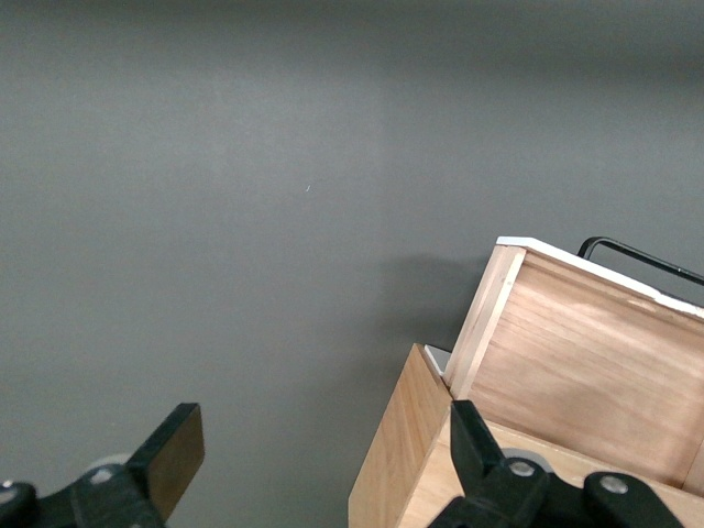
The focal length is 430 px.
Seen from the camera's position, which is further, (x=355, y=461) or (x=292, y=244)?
(x=355, y=461)

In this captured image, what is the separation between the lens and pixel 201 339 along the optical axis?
1.937 feet

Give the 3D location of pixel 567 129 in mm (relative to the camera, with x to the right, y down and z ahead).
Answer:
(279, -184, 557)

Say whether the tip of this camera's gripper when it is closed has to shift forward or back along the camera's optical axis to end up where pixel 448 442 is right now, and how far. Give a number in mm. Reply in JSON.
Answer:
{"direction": "forward", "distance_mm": 223}

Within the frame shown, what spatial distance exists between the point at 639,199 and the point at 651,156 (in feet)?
0.19

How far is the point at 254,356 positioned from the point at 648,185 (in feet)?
1.92

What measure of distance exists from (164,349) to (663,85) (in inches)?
29.76

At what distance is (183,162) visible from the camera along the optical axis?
1.826ft

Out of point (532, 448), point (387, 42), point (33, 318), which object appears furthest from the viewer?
point (33, 318)

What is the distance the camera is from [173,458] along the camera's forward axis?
127 millimetres

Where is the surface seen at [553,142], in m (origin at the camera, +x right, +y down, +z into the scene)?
(0.262, -0.167, 0.560)

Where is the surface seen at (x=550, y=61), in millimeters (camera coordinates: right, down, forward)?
(252, -268, 545)

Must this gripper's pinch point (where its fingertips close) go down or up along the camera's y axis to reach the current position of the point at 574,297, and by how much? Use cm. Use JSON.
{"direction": "up", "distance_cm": 3.0}

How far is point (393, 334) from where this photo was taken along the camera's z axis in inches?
23.36

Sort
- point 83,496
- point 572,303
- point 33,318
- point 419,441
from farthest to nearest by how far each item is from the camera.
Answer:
point 33,318 > point 572,303 > point 419,441 > point 83,496

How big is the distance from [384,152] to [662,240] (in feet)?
1.31

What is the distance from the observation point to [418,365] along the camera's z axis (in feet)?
1.75

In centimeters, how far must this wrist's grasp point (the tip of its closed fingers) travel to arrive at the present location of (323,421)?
47.4

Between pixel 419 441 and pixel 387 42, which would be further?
pixel 387 42

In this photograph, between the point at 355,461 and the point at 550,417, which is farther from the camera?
the point at 355,461

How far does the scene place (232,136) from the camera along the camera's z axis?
21.77 inches

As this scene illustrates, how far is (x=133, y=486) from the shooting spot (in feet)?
0.34

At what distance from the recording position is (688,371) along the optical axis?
1.588 feet

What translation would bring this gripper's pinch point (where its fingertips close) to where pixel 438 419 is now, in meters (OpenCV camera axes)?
(0.088, 0.080, 0.236)

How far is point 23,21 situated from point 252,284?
1.415 feet

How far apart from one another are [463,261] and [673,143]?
1.041ft

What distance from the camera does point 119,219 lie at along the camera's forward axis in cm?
56.6
